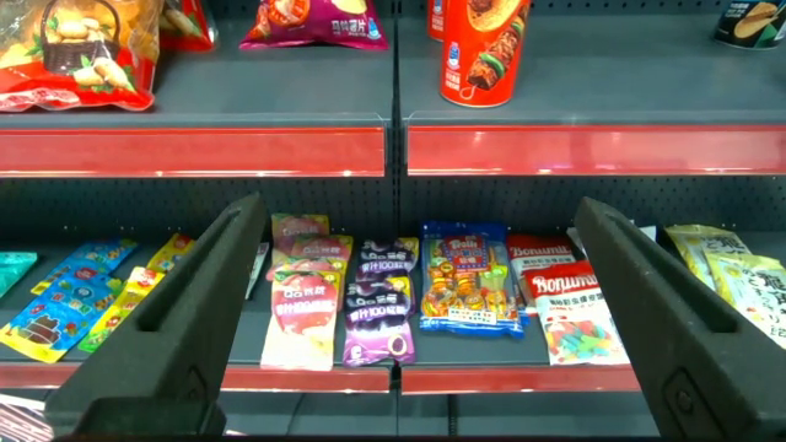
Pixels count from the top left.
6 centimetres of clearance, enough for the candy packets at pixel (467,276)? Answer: no
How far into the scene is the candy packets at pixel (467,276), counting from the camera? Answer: Somewhere near 68 centimetres.
